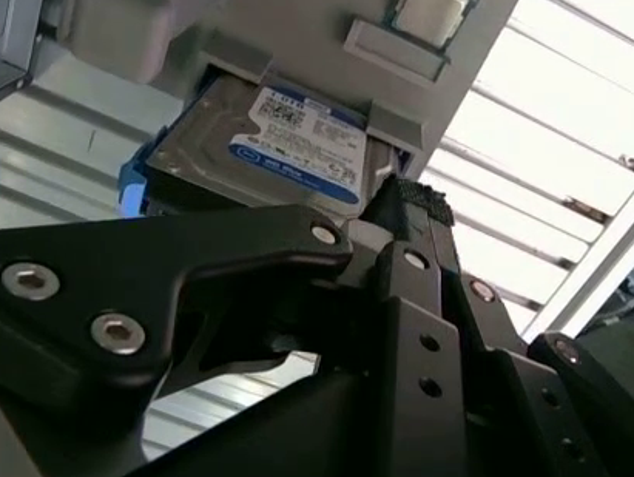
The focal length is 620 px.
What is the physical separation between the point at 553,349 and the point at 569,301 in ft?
1.110

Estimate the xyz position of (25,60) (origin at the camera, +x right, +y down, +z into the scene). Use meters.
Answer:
(-0.167, -0.102, 0.366)

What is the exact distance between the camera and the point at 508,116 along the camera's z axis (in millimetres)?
358

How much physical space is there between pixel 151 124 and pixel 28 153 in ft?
0.289

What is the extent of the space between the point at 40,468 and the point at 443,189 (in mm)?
344

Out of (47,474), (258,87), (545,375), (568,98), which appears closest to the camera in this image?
(47,474)

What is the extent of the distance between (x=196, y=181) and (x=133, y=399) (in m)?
0.164

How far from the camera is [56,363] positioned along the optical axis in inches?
2.69

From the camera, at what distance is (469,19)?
0.323 meters

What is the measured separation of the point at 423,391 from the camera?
85 mm

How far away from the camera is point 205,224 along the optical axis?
0.331 feet

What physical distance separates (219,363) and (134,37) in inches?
5.79

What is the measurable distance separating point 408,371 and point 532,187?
1.072 ft

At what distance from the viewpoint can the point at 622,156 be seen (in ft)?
1.197

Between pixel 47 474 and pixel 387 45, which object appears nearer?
pixel 47 474

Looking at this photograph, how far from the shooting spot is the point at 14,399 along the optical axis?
0.238 ft

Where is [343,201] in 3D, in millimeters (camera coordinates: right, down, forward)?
(11, -16, 260)

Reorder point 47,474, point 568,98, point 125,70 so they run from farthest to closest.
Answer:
point 568,98, point 125,70, point 47,474

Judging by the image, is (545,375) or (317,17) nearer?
(545,375)

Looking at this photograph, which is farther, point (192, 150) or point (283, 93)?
point (283, 93)

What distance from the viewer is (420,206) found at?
6.16 inches

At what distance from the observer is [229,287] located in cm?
9.8

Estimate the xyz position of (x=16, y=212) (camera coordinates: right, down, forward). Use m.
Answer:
(-0.205, -0.018, 0.435)
